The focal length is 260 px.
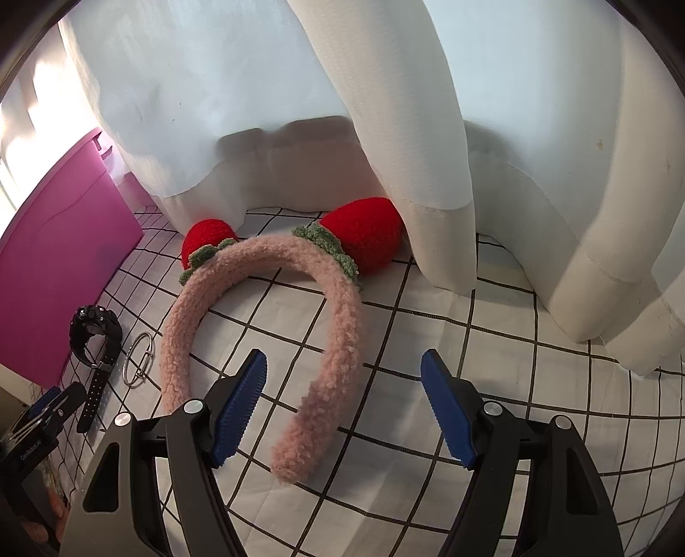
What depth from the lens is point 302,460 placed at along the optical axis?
3.95 inches

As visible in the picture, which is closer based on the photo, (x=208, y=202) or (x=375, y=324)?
(x=375, y=324)

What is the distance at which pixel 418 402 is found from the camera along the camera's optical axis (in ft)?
0.414

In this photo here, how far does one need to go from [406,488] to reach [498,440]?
0.238 ft

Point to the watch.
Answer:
[95,332]

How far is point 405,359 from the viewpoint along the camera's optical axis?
14.2 cm

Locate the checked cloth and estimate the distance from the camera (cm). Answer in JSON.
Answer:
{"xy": [514, 386], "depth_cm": 11.8}

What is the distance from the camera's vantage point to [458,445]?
0.068m

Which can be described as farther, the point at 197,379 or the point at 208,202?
the point at 208,202

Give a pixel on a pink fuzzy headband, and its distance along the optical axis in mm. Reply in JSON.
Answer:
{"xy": [274, 317], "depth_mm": 176}

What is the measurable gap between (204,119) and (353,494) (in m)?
0.302

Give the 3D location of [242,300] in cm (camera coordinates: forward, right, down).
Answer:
(19.1, -7.7, 0.7)

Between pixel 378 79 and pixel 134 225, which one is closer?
pixel 378 79

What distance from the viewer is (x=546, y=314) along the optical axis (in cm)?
13.5

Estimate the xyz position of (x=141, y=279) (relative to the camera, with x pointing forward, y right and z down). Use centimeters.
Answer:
(24.4, -23.7, -1.4)

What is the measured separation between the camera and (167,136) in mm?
154

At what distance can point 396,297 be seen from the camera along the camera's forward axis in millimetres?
165

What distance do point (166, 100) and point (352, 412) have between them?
26.3 centimetres

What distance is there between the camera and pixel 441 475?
0.102m

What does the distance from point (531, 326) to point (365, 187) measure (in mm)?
156
